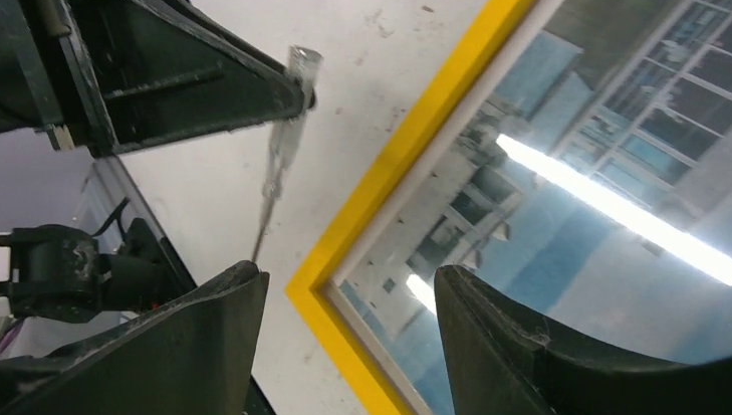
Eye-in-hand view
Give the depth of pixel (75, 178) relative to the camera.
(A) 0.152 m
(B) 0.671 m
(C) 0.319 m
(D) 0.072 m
(B)
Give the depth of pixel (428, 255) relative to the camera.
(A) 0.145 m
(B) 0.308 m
(B)
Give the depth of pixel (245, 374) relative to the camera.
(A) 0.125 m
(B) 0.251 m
(A)
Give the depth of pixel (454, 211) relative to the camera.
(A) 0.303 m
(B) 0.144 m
(A)
